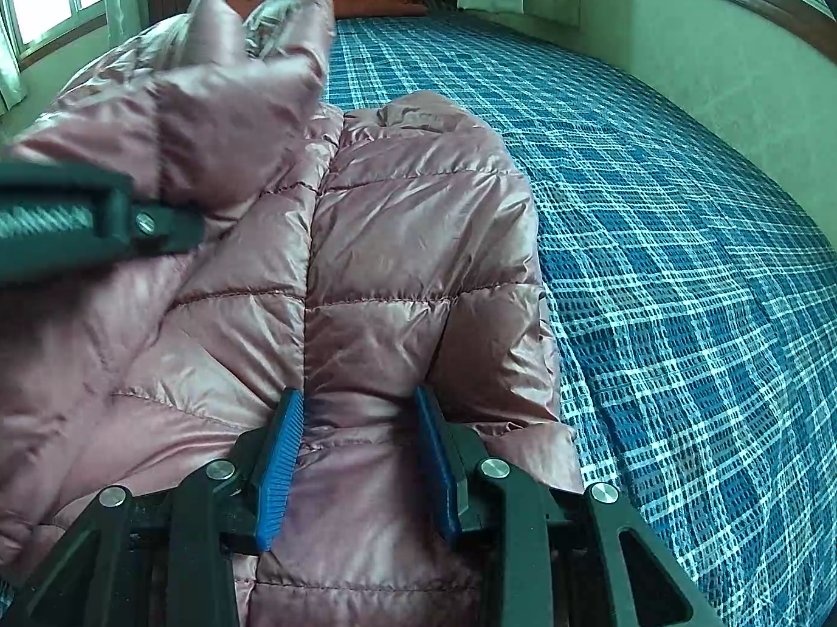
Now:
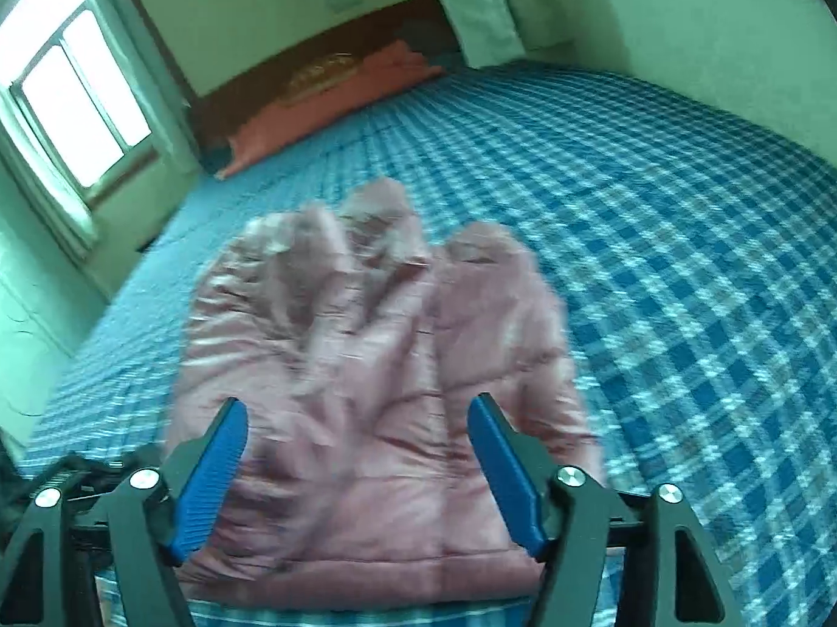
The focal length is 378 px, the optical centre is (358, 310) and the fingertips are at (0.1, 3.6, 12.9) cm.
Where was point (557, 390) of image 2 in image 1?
[514, 332]
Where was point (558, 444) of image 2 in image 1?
[511, 421]
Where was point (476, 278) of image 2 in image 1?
[411, 144]
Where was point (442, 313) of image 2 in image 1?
[344, 168]
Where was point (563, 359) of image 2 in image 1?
[529, 287]
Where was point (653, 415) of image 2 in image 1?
[646, 406]
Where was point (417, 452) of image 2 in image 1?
[252, 389]
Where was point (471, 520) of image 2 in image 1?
[328, 528]
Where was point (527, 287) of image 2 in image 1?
[487, 165]
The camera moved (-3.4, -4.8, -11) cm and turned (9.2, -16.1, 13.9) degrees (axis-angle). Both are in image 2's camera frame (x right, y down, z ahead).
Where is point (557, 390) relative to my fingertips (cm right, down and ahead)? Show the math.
Match in image 1: (514, 332)
Lens distortion: too large to triangulate
Depth ≈ 21.6 cm
Right of the camera ≈ 12.9 cm
Down from the camera ≈ 5.2 cm
Offset = (right, down, depth) - fingertips = (12.9, 5.2, 21.6) - (0.1, 3.6, 12.9) = (12.8, 1.6, 8.7) cm
Would closing now pinch that exact spot? no
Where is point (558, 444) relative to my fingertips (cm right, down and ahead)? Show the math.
Match in image 1: (511, 421)
Lens distortion: too large to triangulate
Depth ≈ 19.5 cm
Right of the camera ≈ 12.1 cm
Down from the camera ≈ 8.2 cm
Offset = (right, down, depth) - fingertips = (12.1, 8.2, 19.5) - (0.1, 3.6, 12.9) = (12.0, 4.6, 6.6) cm
Would closing now pinch that exact spot? no
